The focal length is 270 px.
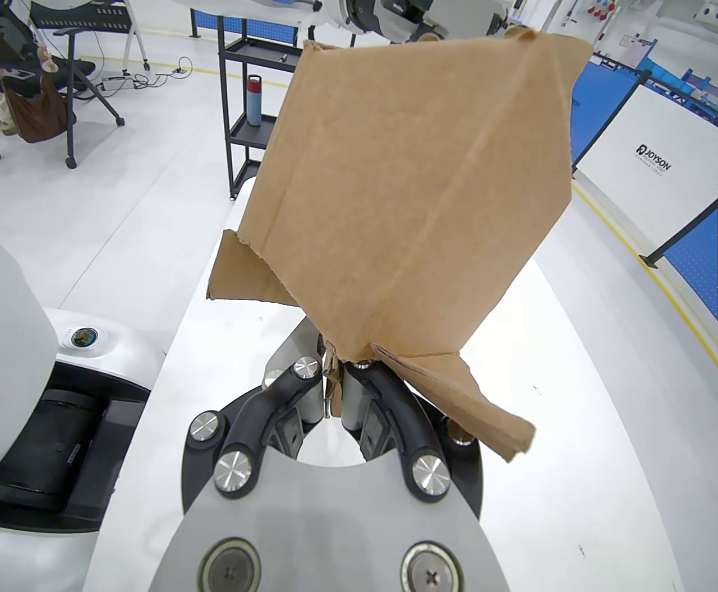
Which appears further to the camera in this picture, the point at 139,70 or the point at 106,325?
the point at 139,70

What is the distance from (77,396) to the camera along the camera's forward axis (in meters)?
0.583

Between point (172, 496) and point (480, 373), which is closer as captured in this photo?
point (172, 496)

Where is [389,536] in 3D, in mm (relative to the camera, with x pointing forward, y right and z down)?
(50, 10, 47)

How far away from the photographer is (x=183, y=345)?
29.7 centimetres

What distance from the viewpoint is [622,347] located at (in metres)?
1.324

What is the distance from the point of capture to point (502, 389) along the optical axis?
1.095 feet

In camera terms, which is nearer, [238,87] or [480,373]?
[480,373]

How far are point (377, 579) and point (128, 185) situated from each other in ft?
5.633

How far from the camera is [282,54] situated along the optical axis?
43.26 inches

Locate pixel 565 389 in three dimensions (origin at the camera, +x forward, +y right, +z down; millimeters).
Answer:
(349, 318, 138)

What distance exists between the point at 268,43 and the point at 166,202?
2.889ft

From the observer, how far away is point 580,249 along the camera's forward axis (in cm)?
185.1

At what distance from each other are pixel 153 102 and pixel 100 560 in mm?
2567

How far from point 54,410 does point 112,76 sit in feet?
8.738

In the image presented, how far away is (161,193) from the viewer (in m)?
1.309

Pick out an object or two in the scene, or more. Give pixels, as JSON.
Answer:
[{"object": "cardboard", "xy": [410, 184]}]

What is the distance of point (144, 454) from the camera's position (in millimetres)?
231
